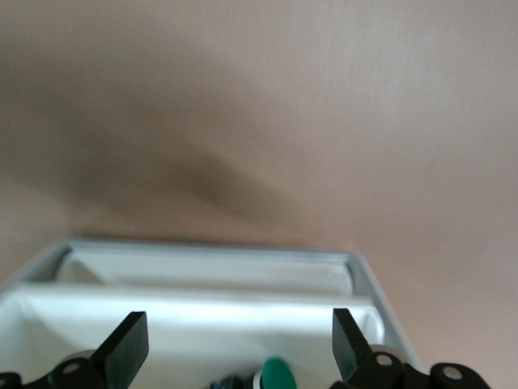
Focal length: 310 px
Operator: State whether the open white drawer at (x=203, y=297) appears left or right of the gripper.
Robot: left
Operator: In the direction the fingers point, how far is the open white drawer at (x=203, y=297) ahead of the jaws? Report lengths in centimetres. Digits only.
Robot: 4.8
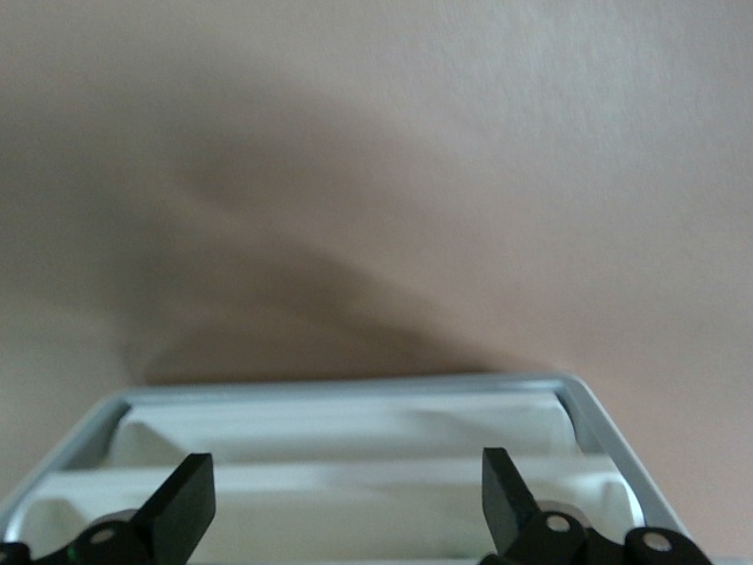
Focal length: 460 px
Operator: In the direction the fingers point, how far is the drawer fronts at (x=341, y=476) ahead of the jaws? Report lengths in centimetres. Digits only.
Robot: 2.8
